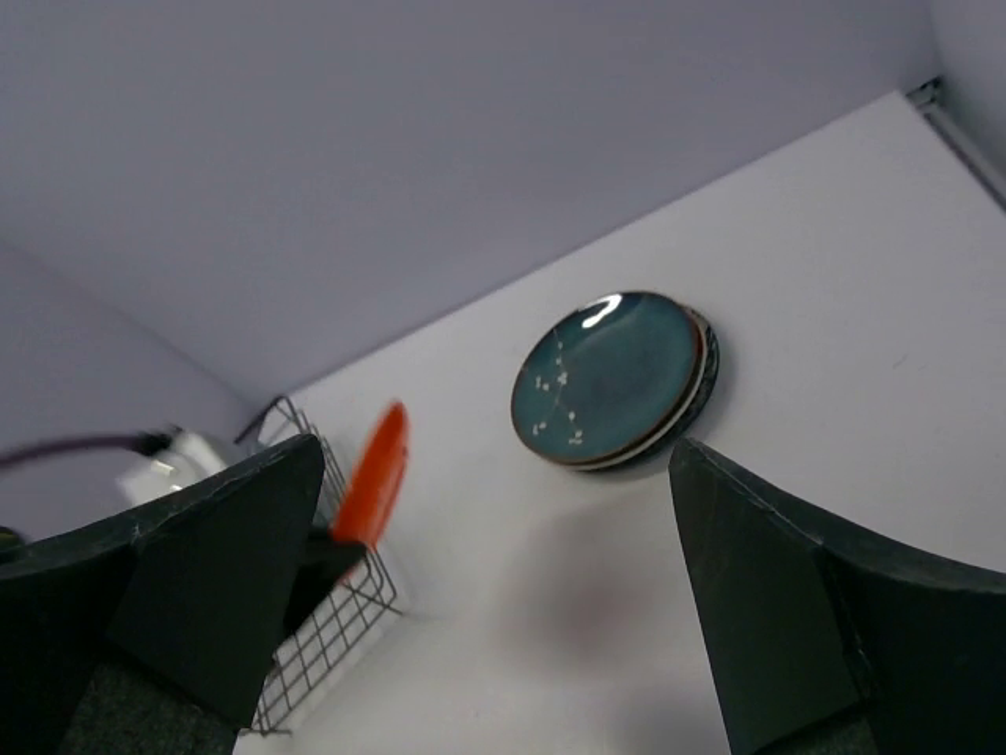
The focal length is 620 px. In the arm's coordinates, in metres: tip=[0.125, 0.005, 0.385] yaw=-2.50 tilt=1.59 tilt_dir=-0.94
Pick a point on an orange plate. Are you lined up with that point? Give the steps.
Orange plate: at (379, 472)
Where the gripper would land if it went straight down: (857, 739)
Error right in the image ≈ -0.232 m
Error up in the image ≈ 0.162 m
Image right, in the arm's axes = (cos(yaw), sin(yaw)) = (cos(-2.50), sin(-2.50)) = (-0.801, -0.598)
Image up, in the arm's axes = (-sin(yaw), cos(yaw)) = (0.598, -0.801)
Move = error right × image right + error up × image up = -0.232 × (-0.801, -0.598) + 0.162 × (0.598, -0.801) = (0.283, 0.009) m
Goal = tip + move = (0.125, 0.005) + (0.283, 0.009) = (0.408, 0.014) m
Distance to move = √(0.283² + 0.009²) = 0.283 m
Lined up (within 0.02 m)? 0.283 ≥ 0.02, so no
